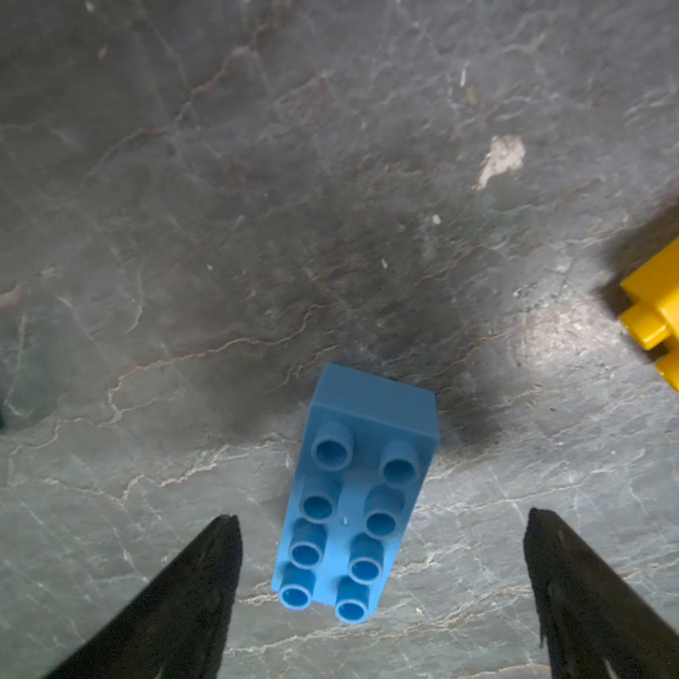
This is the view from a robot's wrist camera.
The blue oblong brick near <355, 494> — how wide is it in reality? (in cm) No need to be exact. around 3 cm
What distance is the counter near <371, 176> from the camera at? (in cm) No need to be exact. around 9 cm
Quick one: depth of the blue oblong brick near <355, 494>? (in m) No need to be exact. around 0.09 m
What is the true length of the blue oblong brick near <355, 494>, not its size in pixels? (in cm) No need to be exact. around 6 cm
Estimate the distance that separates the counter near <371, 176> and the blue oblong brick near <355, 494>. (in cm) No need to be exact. around 7 cm
